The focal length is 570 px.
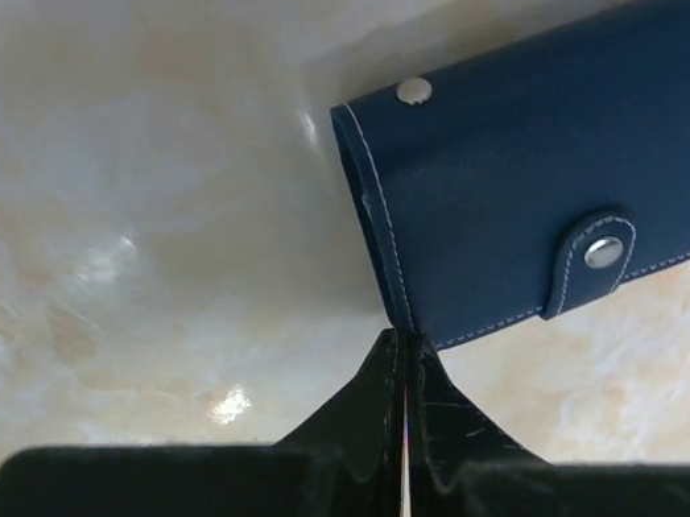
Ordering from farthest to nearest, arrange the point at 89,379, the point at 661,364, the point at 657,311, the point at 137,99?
the point at 661,364 → the point at 657,311 → the point at 89,379 → the point at 137,99

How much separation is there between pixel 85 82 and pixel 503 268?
0.092 m

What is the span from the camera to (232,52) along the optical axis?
10.7cm

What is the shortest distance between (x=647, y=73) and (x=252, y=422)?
0.134 metres

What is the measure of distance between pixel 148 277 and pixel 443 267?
0.212ft

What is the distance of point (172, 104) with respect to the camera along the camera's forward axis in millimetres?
109

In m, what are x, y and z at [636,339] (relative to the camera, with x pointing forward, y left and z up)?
(0.205, -0.111, -0.031)

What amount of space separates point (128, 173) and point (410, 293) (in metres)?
0.063

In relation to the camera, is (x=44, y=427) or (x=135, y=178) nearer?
(x=135, y=178)

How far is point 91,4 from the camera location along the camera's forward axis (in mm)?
97

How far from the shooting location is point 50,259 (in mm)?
120

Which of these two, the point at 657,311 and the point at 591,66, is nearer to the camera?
the point at 591,66

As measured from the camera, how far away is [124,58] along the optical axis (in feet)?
0.337

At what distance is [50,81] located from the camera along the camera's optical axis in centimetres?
10.2

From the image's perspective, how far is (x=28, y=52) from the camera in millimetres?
98

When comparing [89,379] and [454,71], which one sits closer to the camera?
[454,71]

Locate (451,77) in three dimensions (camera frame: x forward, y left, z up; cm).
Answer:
(11.1, -2.1, 3.6)

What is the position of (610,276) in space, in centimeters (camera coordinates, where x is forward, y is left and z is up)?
(13.9, -6.8, -0.5)

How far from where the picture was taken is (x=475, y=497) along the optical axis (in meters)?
0.032

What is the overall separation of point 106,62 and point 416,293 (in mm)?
75

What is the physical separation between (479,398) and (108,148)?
141 millimetres

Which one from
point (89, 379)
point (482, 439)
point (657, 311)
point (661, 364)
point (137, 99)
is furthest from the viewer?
point (661, 364)

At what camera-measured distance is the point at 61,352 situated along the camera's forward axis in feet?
0.436
